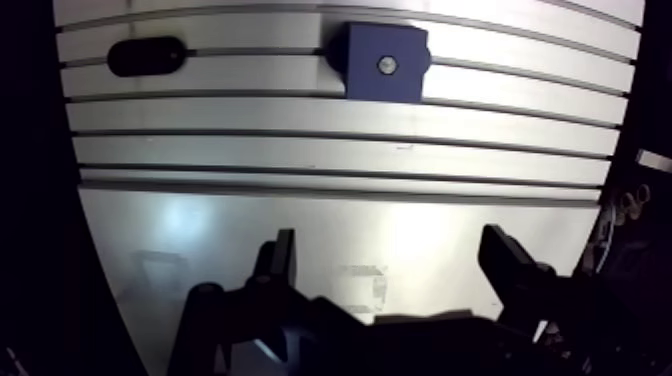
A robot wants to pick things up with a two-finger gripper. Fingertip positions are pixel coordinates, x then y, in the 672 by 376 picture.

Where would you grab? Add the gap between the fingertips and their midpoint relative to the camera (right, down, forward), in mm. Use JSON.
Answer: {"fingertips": [[144, 29], [147, 81]], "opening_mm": 66, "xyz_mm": [-211, -164, 406]}

